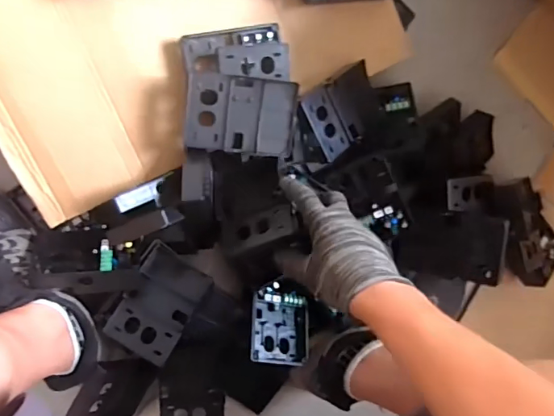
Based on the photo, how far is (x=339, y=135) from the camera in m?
0.602

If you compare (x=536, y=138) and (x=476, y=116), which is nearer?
(x=476, y=116)

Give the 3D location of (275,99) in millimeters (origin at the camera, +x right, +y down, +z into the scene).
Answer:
(-3, -123, 539)

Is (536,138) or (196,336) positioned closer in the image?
(196,336)

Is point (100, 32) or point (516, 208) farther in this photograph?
point (516, 208)

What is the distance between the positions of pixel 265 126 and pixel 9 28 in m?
0.295

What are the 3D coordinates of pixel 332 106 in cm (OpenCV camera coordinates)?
(6.7, -12.5, 59.7)

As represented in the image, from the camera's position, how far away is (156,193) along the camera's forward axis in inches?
21.21

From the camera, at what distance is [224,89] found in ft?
1.726

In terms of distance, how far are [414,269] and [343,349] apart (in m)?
0.161

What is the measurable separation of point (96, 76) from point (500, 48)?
61.7 cm

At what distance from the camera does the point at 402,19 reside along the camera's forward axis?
68.3cm

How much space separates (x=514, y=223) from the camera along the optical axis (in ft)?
2.214

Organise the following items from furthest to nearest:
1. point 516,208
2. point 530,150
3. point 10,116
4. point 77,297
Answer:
point 530,150
point 516,208
point 77,297
point 10,116

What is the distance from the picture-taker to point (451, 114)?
0.701 meters

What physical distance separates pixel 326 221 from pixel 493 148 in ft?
1.282

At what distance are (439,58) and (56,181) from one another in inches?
24.63

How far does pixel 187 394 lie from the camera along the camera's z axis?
0.619 metres

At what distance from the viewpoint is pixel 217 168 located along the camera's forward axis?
0.601 meters

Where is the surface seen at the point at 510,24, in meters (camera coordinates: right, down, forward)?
(0.364, -0.290, 0.789)

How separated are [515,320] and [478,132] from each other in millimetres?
318

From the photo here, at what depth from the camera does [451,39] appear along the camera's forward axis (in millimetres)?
799

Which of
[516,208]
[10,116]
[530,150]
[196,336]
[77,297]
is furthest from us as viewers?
[530,150]
